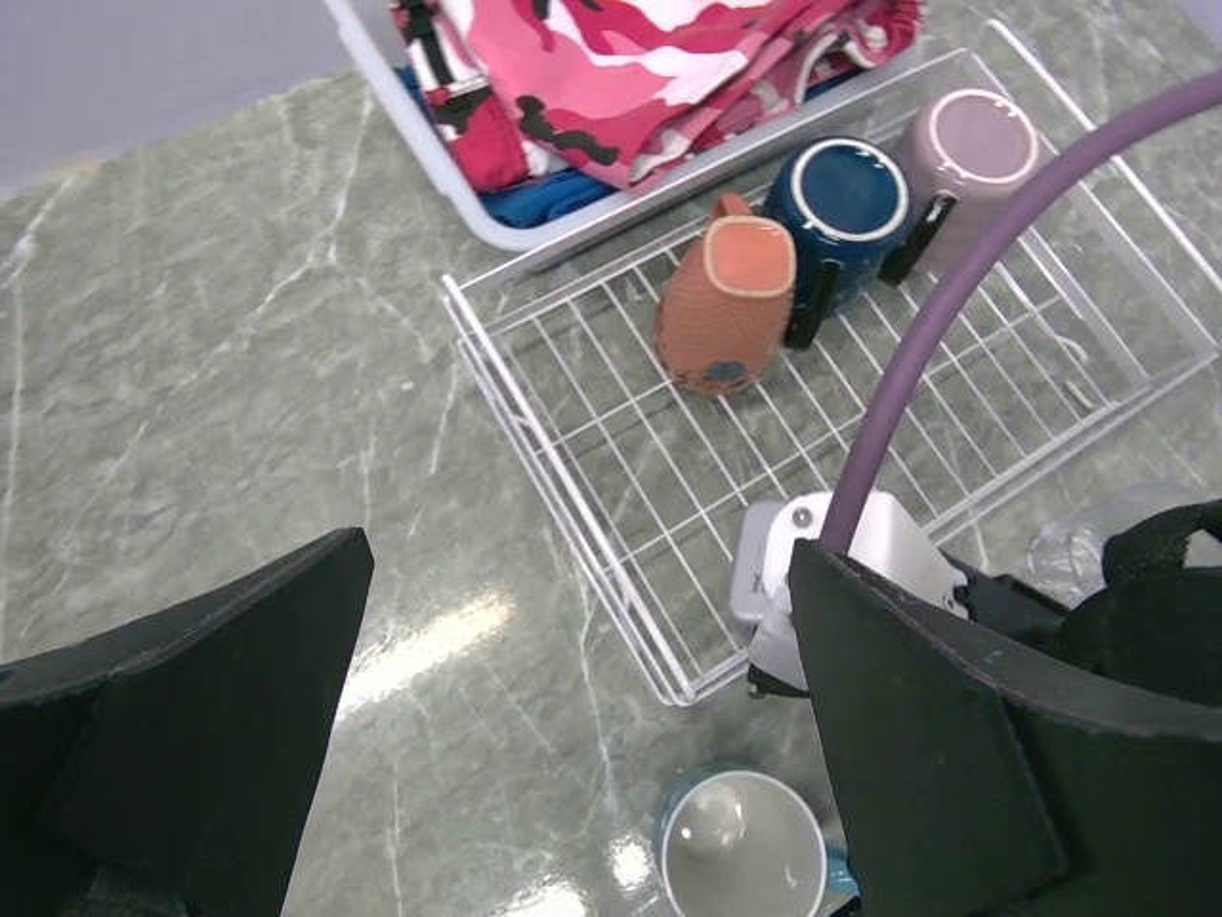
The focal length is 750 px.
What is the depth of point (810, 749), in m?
0.475
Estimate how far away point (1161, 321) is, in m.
0.584
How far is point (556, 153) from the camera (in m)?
0.481
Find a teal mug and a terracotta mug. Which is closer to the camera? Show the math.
Teal mug: at (739, 849), depth ≈ 45.4 cm
Terracotta mug: at (728, 304), depth ≈ 40.4 cm
Depths: 40.4 < 45.4
Closer to the camera: terracotta mug
